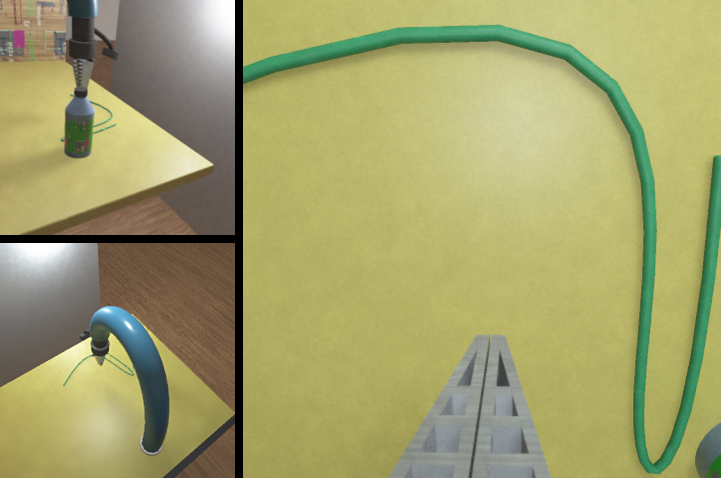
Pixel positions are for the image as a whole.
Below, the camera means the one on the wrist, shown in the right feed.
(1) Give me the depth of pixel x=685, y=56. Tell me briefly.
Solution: Pixel x=685, y=56 is at a depth of 0.159 m.
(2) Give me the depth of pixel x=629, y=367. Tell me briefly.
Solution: Pixel x=629, y=367 is at a depth of 0.211 m.
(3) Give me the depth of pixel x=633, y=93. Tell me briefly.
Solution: Pixel x=633, y=93 is at a depth of 0.166 m.
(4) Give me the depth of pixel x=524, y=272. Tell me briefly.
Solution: Pixel x=524, y=272 is at a depth of 0.198 m.
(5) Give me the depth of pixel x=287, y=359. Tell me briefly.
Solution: Pixel x=287, y=359 is at a depth of 0.230 m.
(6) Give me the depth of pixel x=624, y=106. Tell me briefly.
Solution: Pixel x=624, y=106 is at a depth of 0.162 m.
